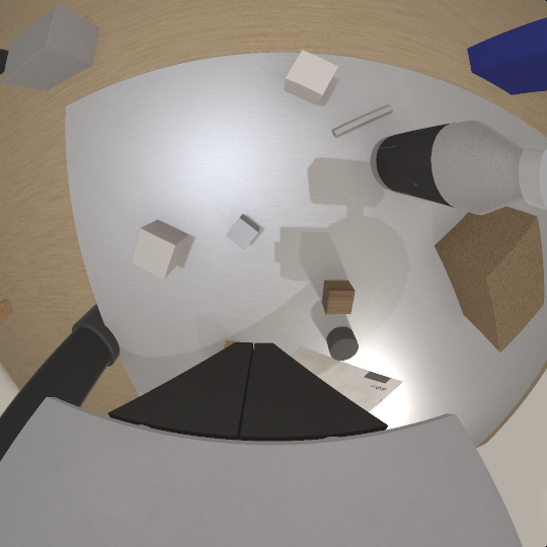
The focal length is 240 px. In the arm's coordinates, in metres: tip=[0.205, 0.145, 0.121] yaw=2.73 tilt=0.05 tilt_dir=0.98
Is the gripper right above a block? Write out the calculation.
Block: at (159, 248)
Where the gripper would land: (266, 234)
Error right in the picture ≈ -0.100 m
Error up in the picture ≈ -0.001 m
Picture right, in the arm's axes = (cos(yaw), sin(yaw)) = (cos(2.73), sin(2.73)) = (-0.916, 0.400)
Picture up, in the arm's axes = (-sin(yaw), cos(yaw)) = (-0.400, -0.916)
Move = error right * picture right + error up * picture up = -0.100 * (-0.916, 0.400) + (-0.001) * (-0.400, -0.916) = (0.092, -0.039) m
New position = tip + move = (0.205, 0.145) + (0.092, -0.039) = (0.297, 0.106) m
Length of the move = sqrt(0.092^2 + (-0.039)^2) = 0.100 m
Lined up (within 0.02 m)? 0.100 >= 0.02, so no
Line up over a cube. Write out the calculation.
Cube: at (243, 232)
Where the gripper would land: (266, 234)
Error right in the picture ≈ -0.021 m
Error up in the picture ≈ 0.007 m
Picture right, in the arm's axes = (cos(yaw), sin(yaw)) = (cos(2.73), sin(2.73)) = (-0.916, 0.400)
Picture up, in the arm's axes = (-sin(yaw), cos(yaw)) = (-0.400, -0.916)
Move = error right * picture right + error up * picture up = -0.021 * (-0.916, 0.400) + 0.007 * (-0.400, -0.916) = (0.016, -0.015) m
New position = tip + move = (0.205, 0.145) + (0.016, -0.015) = (0.221, 0.130) m
Length of the move = sqrt(0.016^2 + (-0.015)^2) = 0.022 m
Lined up before moving (within 0.02 m)? 0.022 >= 0.02, so no
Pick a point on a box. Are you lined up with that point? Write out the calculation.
Box: at (495, 270)
Where the gripper would land: (266, 234)
Error right in the picture ≈ 0.212 m
Error up in the picture ≈ 0.000 m
Picture right, in the arm's axes = (cos(yaw), sin(yaw)) = (cos(2.73), sin(2.73)) = (-0.916, 0.400)
Picture up, in the arm's axes = (-sin(yaw), cos(yaw)) = (-0.400, -0.916)
Move = error right * picture right + error up * picture up = 0.212 * (-0.916, 0.400) + 0.000 * (-0.400, -0.916) = (-0.194, 0.085) m
New position = tip + move = (0.205, 0.145) + (-0.194, 0.085) = (0.011, 0.230) m
Length of the move = sqrt((-0.194)^2 + 0.085^2) = 0.212 m
Lined up (within 0.02 m)? 0.212 >= 0.02, so no
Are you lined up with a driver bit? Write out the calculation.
Driver bit: at (362, 121)
Where the gripper would land: (266, 234)
Error right in the picture ≈ 0.093 m
Error up in the picture ≈ 0.118 m
Picture right, in the arm's axes = (cos(yaw), sin(yaw)) = (cos(2.73), sin(2.73)) = (-0.916, 0.400)
Picture up, in the arm's axes = (-sin(yaw), cos(yaw)) = (-0.400, -0.916)
Move = error right * picture right + error up * picture up = 0.093 * (-0.916, 0.400) + 0.118 * (-0.400, -0.916) = (-0.132, -0.071) m
New position = tip + move = (0.205, 0.145) + (-0.132, -0.071) = (0.073, 0.074) m
Length of the move = sqrt((-0.132)^2 + (-0.071)^2) = 0.150 m
Lined up (within 0.02 m)? 0.150 >= 0.02, so no
